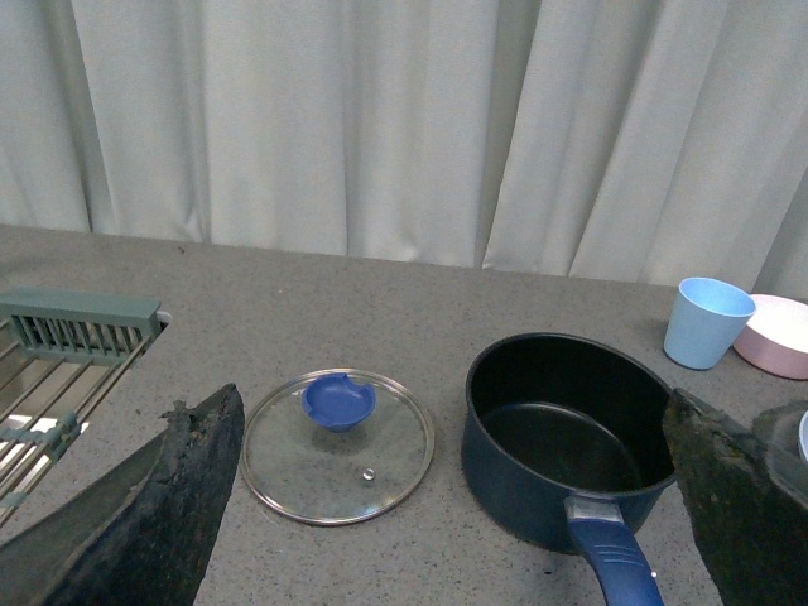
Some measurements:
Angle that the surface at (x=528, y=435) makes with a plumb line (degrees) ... 88°
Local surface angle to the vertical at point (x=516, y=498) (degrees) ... 6°
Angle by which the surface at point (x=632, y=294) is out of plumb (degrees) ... 90°
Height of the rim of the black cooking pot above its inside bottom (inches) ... 3 inches
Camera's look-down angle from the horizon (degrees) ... 32°
